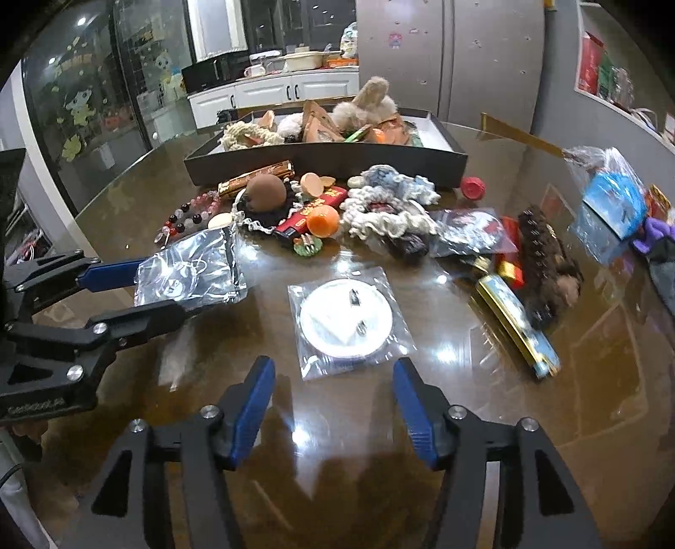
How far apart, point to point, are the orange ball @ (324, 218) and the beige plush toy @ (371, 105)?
0.242 meters.
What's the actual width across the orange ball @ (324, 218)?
0.024 meters.
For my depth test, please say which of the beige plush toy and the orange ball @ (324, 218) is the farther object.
The beige plush toy.
